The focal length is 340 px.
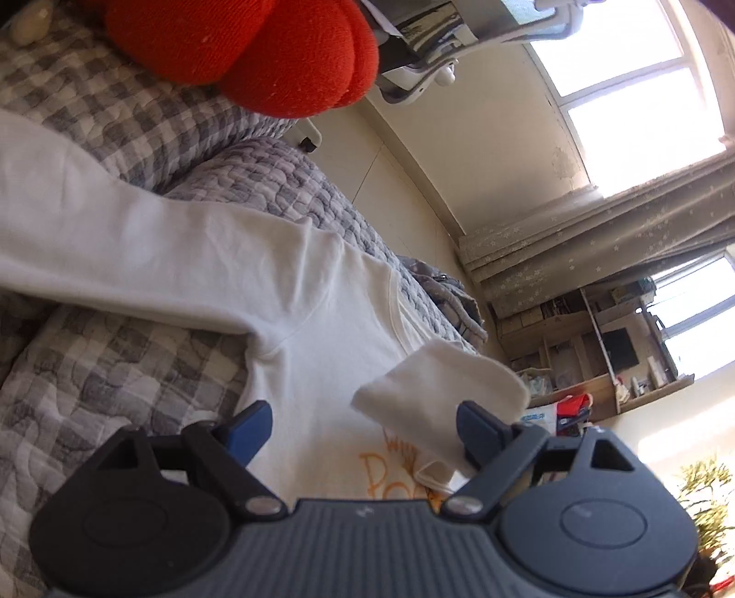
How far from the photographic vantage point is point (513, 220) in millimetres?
1957

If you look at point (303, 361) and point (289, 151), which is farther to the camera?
point (289, 151)

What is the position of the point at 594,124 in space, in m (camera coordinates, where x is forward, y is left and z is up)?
(1.492, -1.433, 1.234)

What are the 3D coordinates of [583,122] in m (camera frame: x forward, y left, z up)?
(1.506, -1.350, 1.232)

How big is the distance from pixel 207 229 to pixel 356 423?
169 millimetres

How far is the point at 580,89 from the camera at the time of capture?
1.369 m

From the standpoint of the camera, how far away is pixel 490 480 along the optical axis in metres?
0.069

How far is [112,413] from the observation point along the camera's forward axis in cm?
12.2

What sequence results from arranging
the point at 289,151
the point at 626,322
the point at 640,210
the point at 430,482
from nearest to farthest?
the point at 430,482, the point at 289,151, the point at 640,210, the point at 626,322

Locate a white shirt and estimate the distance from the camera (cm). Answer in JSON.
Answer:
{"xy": [293, 293], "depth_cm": 23.5}

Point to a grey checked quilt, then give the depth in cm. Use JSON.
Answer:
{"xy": [115, 359], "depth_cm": 13.4}

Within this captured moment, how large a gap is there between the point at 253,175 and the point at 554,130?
6.888 ft

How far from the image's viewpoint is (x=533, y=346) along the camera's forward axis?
7.624 feet

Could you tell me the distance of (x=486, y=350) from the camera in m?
2.031

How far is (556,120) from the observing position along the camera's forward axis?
5.077ft

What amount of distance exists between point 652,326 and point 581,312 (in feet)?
1.934

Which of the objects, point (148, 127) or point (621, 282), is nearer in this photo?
point (148, 127)

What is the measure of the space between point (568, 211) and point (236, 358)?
2.078 m

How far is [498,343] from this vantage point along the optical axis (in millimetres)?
2324
